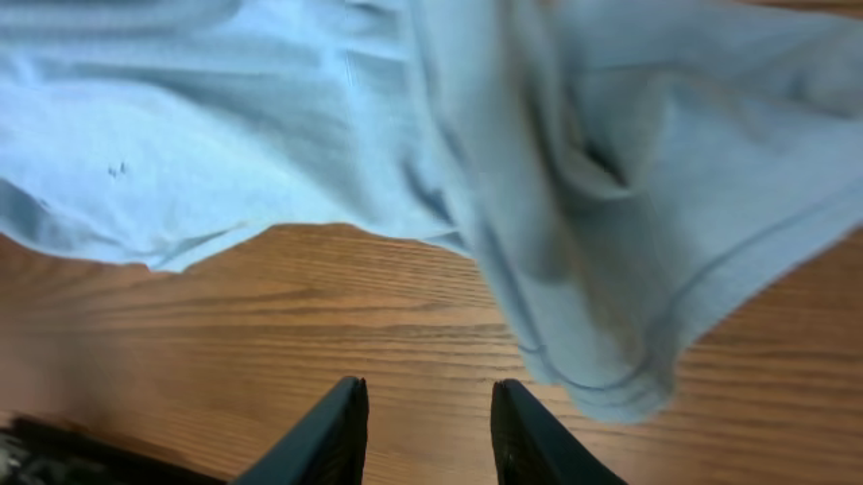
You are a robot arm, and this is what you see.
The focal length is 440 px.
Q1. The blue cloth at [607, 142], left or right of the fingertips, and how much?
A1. About 6.7 cm right.

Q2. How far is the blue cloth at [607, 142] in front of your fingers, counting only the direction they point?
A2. Around 9.3 cm to go.

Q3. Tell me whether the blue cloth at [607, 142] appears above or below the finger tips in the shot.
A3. The blue cloth at [607, 142] appears above the finger tips in the shot.

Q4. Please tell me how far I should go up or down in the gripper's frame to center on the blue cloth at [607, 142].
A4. The gripper should go 3.7 cm up.

